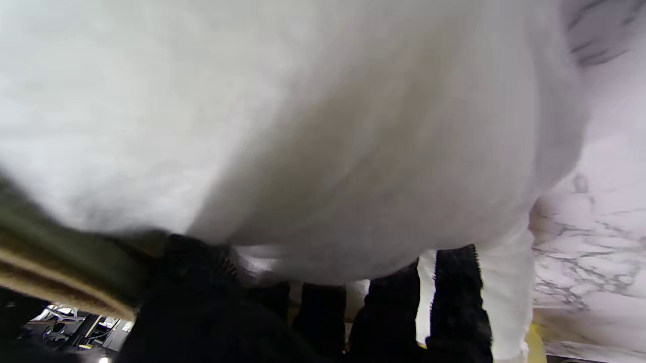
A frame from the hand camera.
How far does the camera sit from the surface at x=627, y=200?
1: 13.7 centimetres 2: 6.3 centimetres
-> 1
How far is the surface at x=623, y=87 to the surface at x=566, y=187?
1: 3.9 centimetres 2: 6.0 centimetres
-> 2
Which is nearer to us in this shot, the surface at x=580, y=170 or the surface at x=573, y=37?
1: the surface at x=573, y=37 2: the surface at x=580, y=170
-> 1
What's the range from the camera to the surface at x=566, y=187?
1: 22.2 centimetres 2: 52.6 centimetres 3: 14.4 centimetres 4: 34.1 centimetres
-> 3
